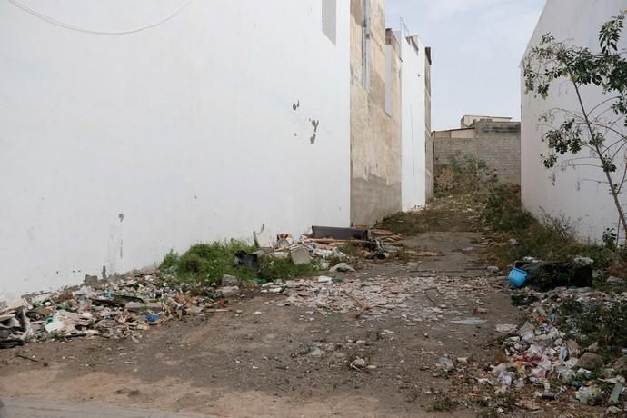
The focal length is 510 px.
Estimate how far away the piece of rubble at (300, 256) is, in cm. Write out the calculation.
Endpoints: (289, 255), (310, 255)
Physical span ≈ 31.3 cm
Span in pixels = 310 − 289 = 21 px
Distance from the camera = focal length × physical span / span in pixels = 510 × 31.3 / 21 = 760.1 cm
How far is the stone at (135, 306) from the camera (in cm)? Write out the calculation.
Endpoints: (125, 306), (146, 307)
Physical span ≈ 20.8 cm
Span in pixels = √((146 − 125)² + (307 − 306)²) = 21 px
Distance from the camera = focal length × physical span / span in pixels = 510 × 20.8 / 21 = 505.1 cm
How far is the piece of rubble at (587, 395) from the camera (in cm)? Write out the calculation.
Endpoints: (575, 394), (603, 394)
Physical span ≈ 16.1 cm
Span in pixels = 603 − 575 = 28 px
Distance from the camera = focal length × physical span / span in pixels = 510 × 16.1 / 28 = 293.2 cm
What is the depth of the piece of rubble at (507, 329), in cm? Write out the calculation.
Endpoints: (495, 328), (516, 328)
Physical span ≈ 18.4 cm
Span in pixels = 516 − 495 = 21 px
Distance from the camera = focal length × physical span / span in pixels = 510 × 18.4 / 21 = 446.9 cm
